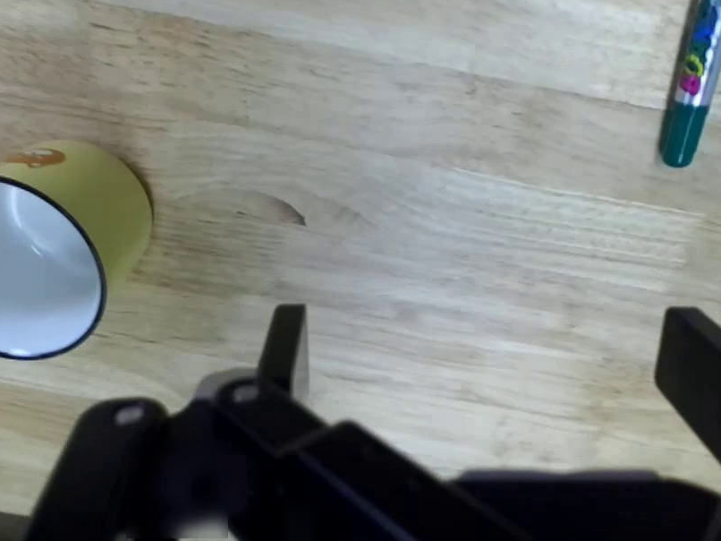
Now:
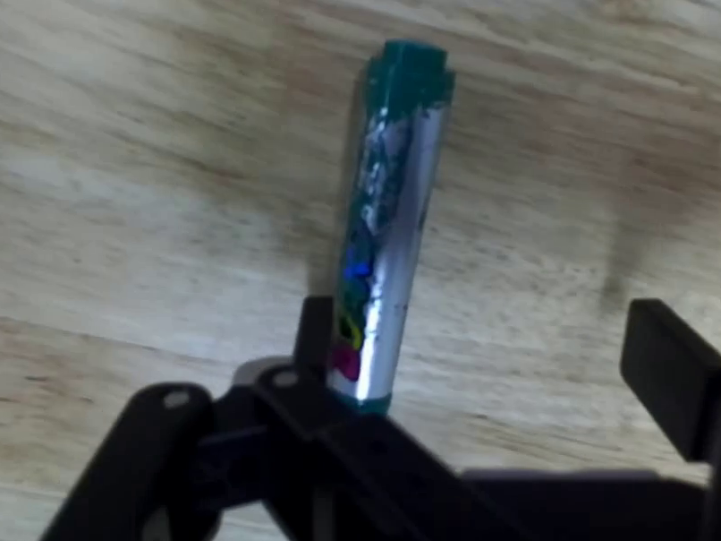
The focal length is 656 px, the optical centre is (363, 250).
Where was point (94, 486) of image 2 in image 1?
on the gripper
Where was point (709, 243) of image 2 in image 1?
out of view
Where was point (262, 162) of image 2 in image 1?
out of view
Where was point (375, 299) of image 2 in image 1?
[712, 47]
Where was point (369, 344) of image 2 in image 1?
[705, 74]
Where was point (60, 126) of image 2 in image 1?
out of view
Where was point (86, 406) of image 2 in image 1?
[537, 128]
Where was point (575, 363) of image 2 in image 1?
out of view
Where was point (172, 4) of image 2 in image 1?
out of view
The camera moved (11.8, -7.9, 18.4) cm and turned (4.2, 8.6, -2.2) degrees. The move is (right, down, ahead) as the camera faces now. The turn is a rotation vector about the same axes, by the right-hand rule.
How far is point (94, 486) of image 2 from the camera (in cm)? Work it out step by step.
Same point in image 1: it moves with the camera, so can't triangulate
Estimated depth ≈ 9.1 cm
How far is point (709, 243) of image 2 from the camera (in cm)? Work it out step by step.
Same point in image 1: out of view, so can't triangulate
Estimated depth ≈ 17.7 cm
